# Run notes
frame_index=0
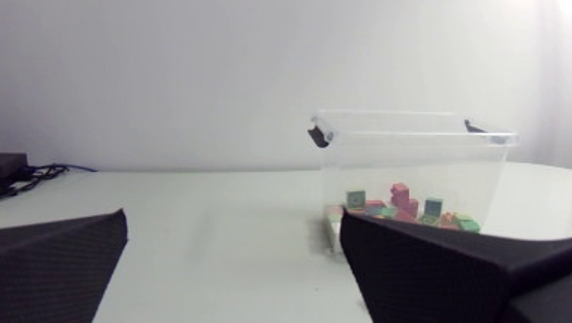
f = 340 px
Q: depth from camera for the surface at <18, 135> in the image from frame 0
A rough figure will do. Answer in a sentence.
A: I'd say 692 mm.
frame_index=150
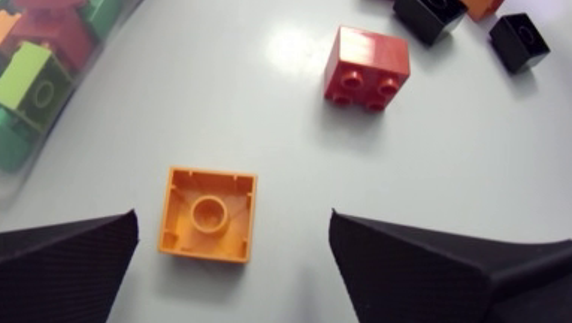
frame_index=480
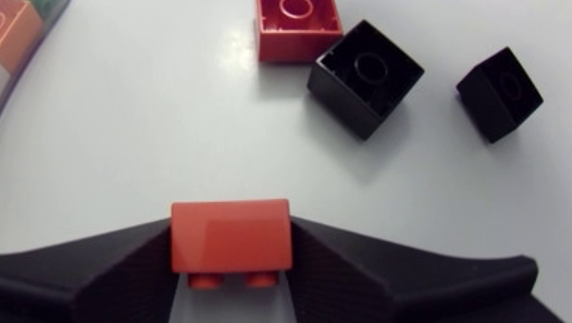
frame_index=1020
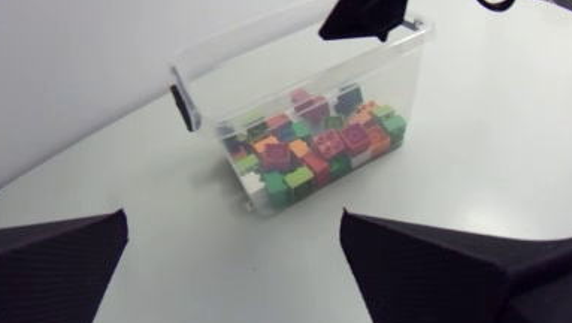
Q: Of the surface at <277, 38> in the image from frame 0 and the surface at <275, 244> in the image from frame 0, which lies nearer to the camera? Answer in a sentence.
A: The surface at <275, 244> in the image from frame 0 is closest.
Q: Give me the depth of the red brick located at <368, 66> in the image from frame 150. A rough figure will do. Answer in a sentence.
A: Its depth is about 128 mm.
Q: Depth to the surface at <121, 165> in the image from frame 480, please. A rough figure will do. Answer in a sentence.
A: I'd estimate 118 mm.
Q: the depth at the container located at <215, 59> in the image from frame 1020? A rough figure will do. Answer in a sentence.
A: I'd estimate 416 mm.
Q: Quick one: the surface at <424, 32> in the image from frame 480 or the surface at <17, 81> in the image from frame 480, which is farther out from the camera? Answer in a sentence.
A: The farther one is the surface at <424, 32> in the image from frame 480.
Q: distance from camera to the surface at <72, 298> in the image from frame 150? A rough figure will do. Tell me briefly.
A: 62 mm, roughly.
